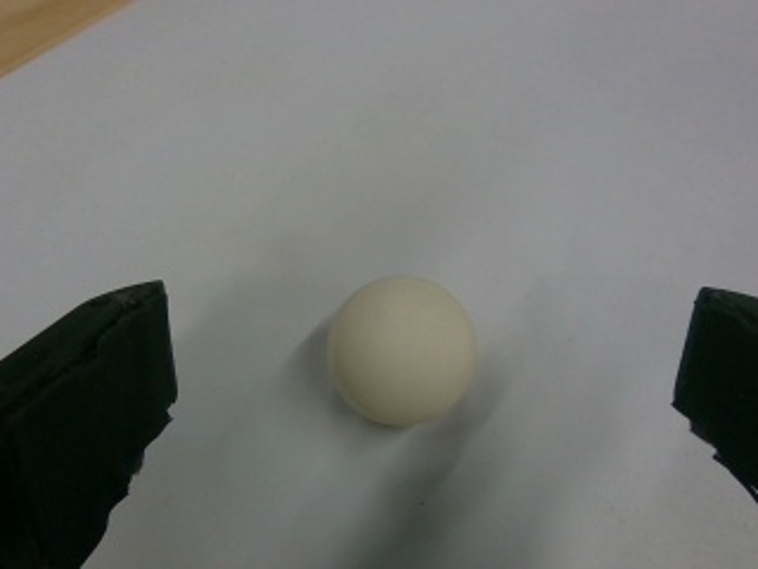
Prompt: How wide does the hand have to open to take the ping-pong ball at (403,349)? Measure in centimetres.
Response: About 3.8 centimetres

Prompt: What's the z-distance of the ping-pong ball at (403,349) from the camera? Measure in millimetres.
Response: About 125 millimetres

